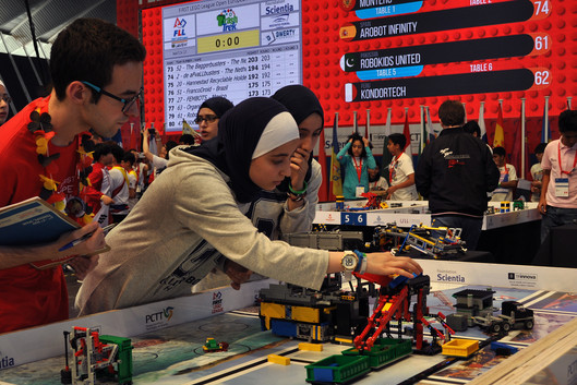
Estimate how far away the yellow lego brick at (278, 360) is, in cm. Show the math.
Opposite edges: (267, 357), (290, 362)
Actual size ≈ 5.5 cm
Size in pixels = √((290 − 267)² + (362 − 357)²) = 24 px
Focal length ≈ 650 px
Depth = focal length × actual size / size in pixels = 650 × 5.5 / 24 = 149.0 cm
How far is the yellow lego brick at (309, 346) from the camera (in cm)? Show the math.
Opposite edges: (298, 346), (323, 348)
Actual size ≈ 6.3 cm
Size in pixels = √((323 − 298)² + (348 − 346)²) = 25 px
Depth = focal length × actual size / size in pixels = 650 × 6.3 / 25 = 163.8 cm
